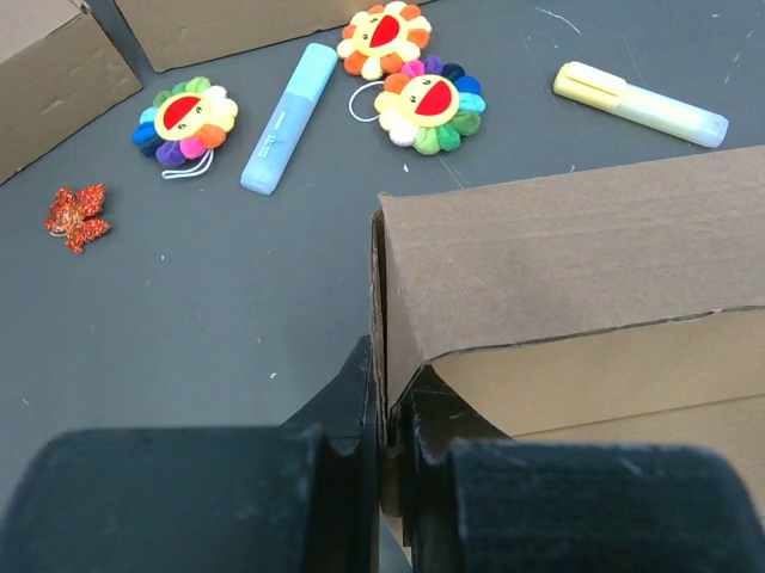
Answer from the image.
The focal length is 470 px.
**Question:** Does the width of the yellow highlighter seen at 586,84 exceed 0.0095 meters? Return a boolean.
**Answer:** true

